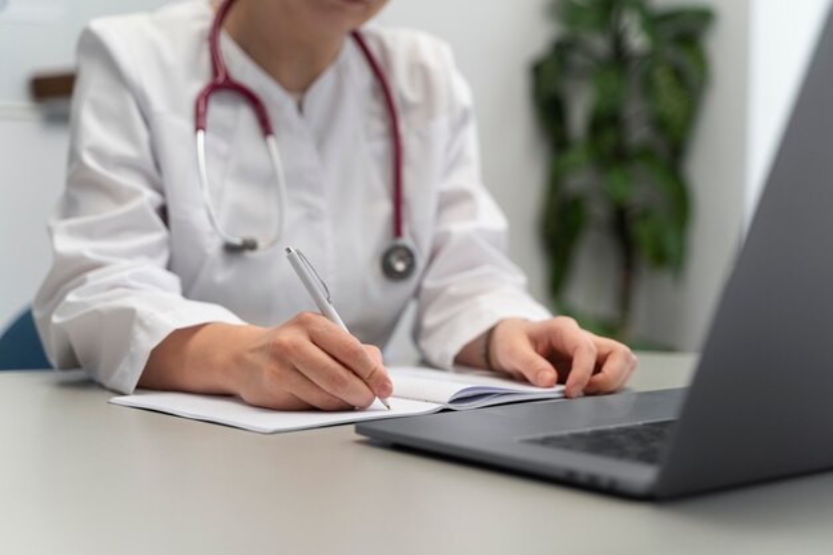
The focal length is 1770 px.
Prompt: Can u tell how long the open notebook is
Use mm. Number only.
Response: 309

Prompt: The length of the silver pen is what? Use mm. Number only.
Response: 127

Prompt: Of the laptop keyboard and the open notebook, which lies nearer to the camera?
Response: laptop keyboard

